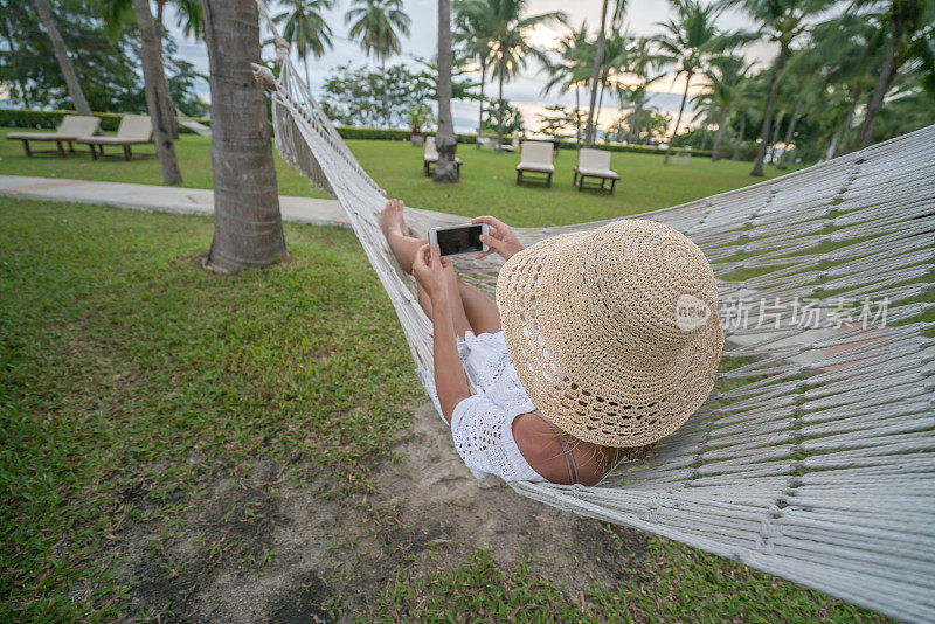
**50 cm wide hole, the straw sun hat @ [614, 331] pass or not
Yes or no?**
Yes

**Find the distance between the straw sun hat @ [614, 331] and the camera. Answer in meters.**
0.854 m or so.

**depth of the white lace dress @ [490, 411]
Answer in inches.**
41.5 in, roughly.

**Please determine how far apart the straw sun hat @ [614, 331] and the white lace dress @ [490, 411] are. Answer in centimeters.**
Around 33.2 cm, point to point.

